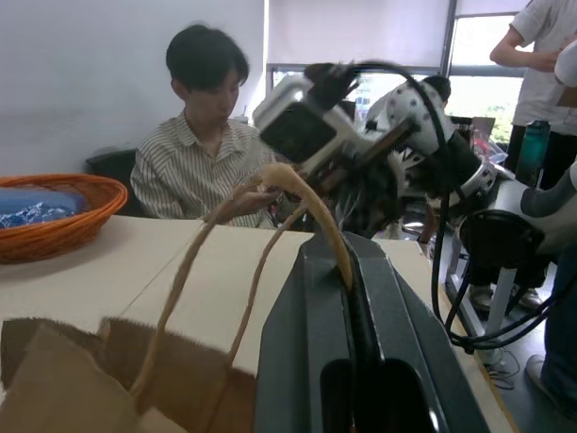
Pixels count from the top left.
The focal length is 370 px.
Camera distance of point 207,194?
1003 millimetres
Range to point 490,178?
345 millimetres
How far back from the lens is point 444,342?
62 millimetres
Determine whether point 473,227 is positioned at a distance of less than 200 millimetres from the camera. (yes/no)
no
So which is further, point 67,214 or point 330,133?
point 67,214
